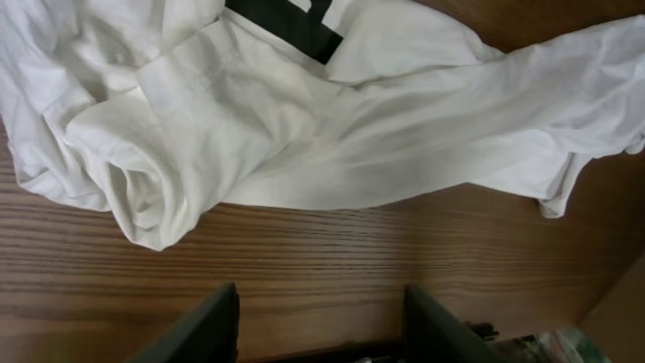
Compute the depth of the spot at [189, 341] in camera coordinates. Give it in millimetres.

62 millimetres

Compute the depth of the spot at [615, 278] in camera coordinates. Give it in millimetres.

722 millimetres

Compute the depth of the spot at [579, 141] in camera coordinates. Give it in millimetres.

355 millimetres

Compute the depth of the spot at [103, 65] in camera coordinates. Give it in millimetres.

160 millimetres

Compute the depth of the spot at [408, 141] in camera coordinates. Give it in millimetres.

273 millimetres

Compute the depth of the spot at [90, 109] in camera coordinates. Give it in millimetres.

163 millimetres

